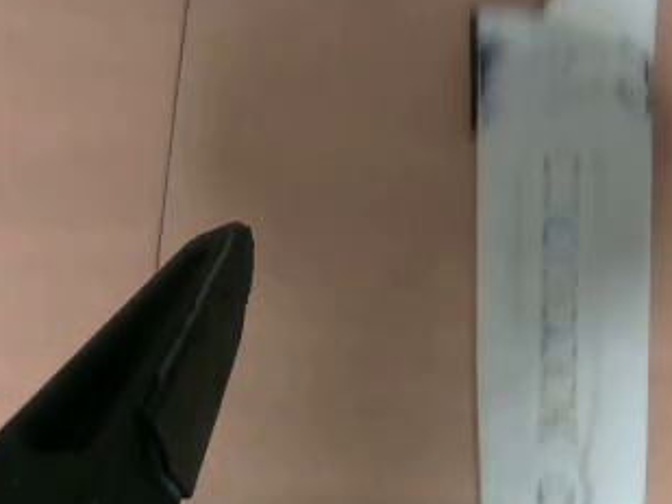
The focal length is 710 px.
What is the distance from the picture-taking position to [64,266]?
20.6 centimetres

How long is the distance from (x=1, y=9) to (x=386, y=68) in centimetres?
10.6

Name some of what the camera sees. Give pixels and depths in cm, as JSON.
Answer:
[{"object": "white knife", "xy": [562, 326], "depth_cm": 17.5}]

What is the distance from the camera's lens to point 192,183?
204mm

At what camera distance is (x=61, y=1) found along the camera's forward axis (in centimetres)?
21.4

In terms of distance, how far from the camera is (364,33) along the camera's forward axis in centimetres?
20.3

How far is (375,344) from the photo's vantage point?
0.634 ft

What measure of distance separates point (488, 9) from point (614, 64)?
1.59 inches

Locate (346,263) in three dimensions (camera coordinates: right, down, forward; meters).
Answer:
(0.004, 0.003, 0.196)

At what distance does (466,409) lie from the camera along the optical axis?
0.188 metres

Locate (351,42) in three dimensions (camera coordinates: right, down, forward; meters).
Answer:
(0.005, -0.059, 0.203)

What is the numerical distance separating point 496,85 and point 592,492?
109mm

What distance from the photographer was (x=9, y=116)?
0.696ft

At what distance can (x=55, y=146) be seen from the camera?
0.688ft

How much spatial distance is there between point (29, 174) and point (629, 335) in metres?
0.166
